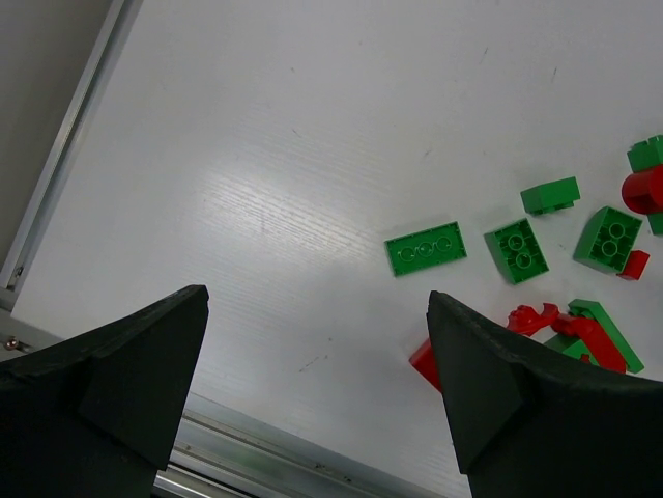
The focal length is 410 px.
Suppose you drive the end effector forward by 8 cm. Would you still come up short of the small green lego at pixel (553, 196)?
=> Yep.
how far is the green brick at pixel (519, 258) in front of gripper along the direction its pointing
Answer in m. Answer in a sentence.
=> The fingertips would draw level with the green brick at pixel (519, 258) after a forward move of 0.131 m.
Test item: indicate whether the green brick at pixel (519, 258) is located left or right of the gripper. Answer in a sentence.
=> Relative to the end effector, the green brick at pixel (519, 258) falls on the right.
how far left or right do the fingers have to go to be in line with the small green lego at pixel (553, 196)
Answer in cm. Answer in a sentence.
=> Measured left/right from the fingertips, the small green lego at pixel (553, 196) sits 18.2 cm right.
